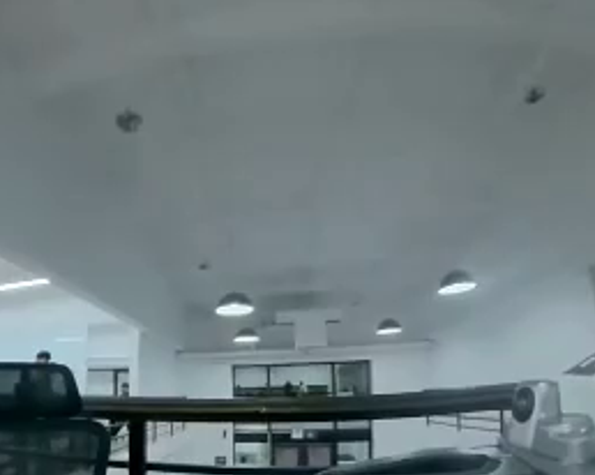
Q: distance from camera to point column 413, row 130? Tell me briefly.
A: Approximately 12.7 feet.
Q: Depth estimate for point column 162, row 134, please. Tell me briefly.
A: Its depth is about 10.6 feet.
Q: Compute the norm of the vector from point column 151, row 250 to point column 88, row 97. Tell me briefly.
A: Approximately 8.8 feet.
